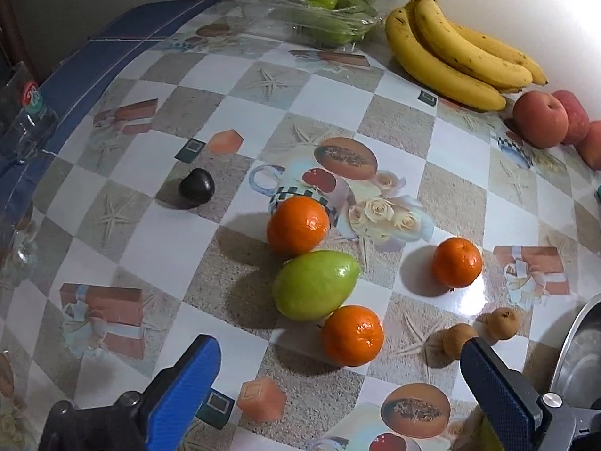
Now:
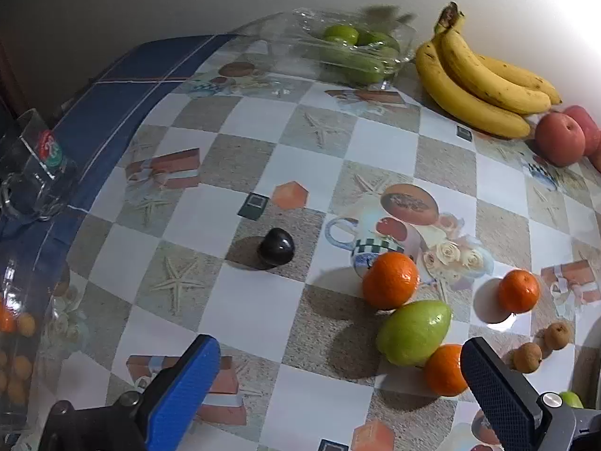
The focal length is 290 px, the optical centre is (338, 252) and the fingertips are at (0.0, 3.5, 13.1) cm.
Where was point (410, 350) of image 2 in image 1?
[298, 300]
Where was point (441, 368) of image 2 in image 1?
[337, 330]
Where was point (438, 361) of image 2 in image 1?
[335, 321]
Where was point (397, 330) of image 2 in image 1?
[288, 277]
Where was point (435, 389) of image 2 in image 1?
[332, 355]
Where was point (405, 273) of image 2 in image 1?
[310, 219]
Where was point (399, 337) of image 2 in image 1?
[289, 284]
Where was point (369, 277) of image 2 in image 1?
[272, 219]
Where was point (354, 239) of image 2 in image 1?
[277, 186]
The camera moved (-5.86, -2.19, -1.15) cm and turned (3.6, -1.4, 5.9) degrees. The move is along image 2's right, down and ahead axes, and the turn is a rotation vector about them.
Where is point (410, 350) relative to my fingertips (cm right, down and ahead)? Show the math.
In image 1: (298, 300)
Lens distortion: small
With the camera's turn undone = (298, 300) rotated by (-3.6, 1.4, -5.9) degrees = (311, 322)
Parallax in x = 311 - 410 = -99 px
Pixels from centre = 311 - 338 = -27 px
Depth = (focal length * move right - pixels from centre * move ahead) / parallax = (290 * (-5.86) - (-27) * (-1.15)) / (-99) = (-1699.4 - 31.05) / (-99) = -1730.45 / (-99) = 17.5 cm
Right of the camera: about 4.6 cm
Down from the camera: about 6.3 cm
Offset = (right, down, depth) - fingertips = (4.6, 6.3, 17.5) - (0.0, 3.5, 13.1) = (4.6, 2.8, 4.4) cm
Between the fingers? no
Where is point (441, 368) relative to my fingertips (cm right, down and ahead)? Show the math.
In image 1: (337, 330)
Lens distortion: too large to triangulate
Depth: about 16.6 cm
Right of the camera: about 6.6 cm
Down from the camera: about 7.4 cm
Offset = (right, down, depth) - fingertips = (6.6, 7.4, 16.6) - (0.0, 3.5, 13.1) = (6.6, 3.9, 3.5) cm
Between the fingers? no
